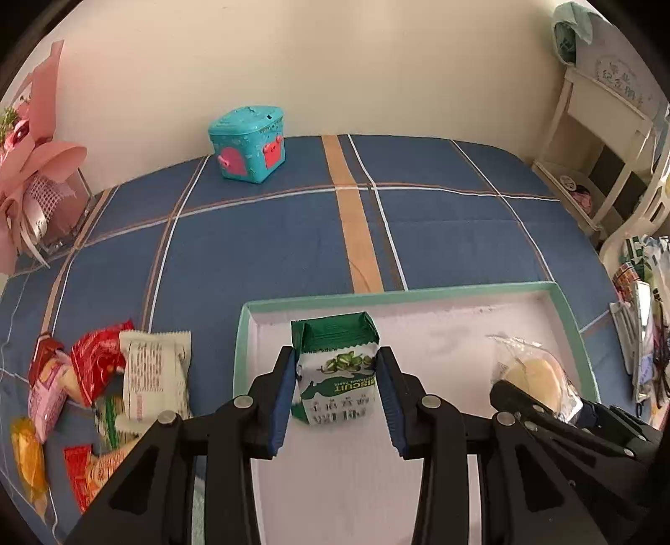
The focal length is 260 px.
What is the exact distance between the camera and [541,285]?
0.203 metres

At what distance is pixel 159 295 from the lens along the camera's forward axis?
19.5cm

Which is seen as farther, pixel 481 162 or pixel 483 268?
pixel 481 162

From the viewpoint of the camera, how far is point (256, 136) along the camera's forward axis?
0.247 metres

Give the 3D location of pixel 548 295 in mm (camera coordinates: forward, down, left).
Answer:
(204, 8, -230)

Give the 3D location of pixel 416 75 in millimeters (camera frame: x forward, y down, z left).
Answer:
(319, -371, -145)

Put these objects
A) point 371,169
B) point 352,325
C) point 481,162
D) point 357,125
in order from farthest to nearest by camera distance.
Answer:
point 357,125 → point 481,162 → point 371,169 → point 352,325

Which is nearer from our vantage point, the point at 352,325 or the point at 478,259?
the point at 352,325

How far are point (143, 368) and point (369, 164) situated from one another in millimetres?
327

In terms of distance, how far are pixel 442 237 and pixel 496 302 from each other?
8.4cm

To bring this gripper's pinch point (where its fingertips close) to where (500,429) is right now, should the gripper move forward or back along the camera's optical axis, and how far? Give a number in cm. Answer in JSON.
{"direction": "back", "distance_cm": 7.4}

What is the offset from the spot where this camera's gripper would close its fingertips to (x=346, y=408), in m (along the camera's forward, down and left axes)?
(0.006, 0.035, -0.007)

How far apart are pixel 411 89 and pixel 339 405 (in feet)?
1.593

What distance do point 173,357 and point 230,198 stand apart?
0.612ft

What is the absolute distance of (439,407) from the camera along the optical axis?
7.0 cm

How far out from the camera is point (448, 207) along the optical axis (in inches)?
10.39

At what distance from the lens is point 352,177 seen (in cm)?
28.4

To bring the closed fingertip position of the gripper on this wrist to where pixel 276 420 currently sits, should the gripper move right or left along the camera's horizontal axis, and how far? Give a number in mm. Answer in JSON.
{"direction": "left", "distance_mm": 18}

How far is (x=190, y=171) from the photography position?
0.301 meters

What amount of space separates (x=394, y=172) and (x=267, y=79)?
26.3cm

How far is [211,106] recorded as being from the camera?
0.316m

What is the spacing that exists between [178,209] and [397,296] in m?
0.262

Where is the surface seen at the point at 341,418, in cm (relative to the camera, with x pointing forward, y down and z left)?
(14.2, 8.0, -0.5)

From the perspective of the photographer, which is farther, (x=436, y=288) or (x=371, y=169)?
(x=371, y=169)

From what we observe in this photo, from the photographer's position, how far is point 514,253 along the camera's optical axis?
0.233m

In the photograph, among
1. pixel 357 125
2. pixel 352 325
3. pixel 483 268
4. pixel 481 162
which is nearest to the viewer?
pixel 352 325

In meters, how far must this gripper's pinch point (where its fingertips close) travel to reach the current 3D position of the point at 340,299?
0.065
